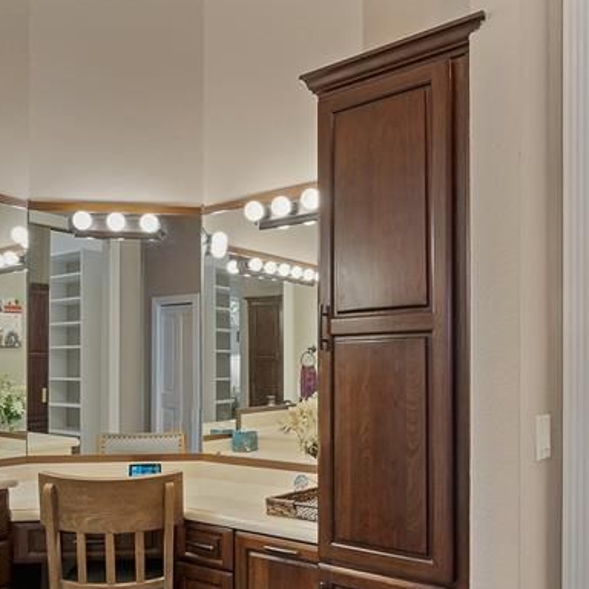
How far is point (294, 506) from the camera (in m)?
2.61
